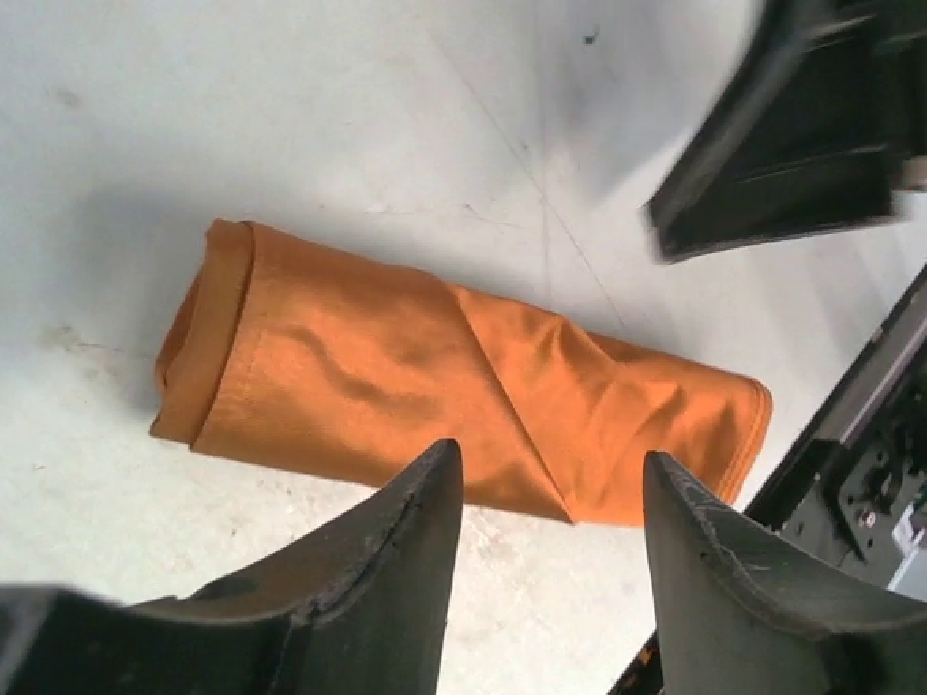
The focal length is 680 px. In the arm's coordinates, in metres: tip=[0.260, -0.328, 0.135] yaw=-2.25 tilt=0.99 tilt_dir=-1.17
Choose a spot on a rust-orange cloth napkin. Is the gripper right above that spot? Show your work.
Rust-orange cloth napkin: pixel (338, 359)
Spot straight below the gripper: (381, 423)
Offset right in the image ≈ -0.016 m
Offset up in the image ≈ 0.022 m
Image right, in the arm's axes = (cos(yaw), sin(yaw)) = (cos(-2.25), sin(-2.25)) = (-0.628, -0.778)
Image up, in the arm's axes = (-sin(yaw), cos(yaw)) = (0.778, -0.628)
Move = offset right × image right + offset up × image up = -0.016 × (-0.628, -0.778) + 0.022 × (0.778, -0.628) = (0.027, -0.001) m
Target = tip + move = (0.260, -0.328) + (0.027, -0.001) = (0.287, -0.329) m
Length of the move = √(0.027² + (-0.001)²) = 0.027 m
Lined up (within 0.02 m)? 0.027 ≥ 0.02, so no
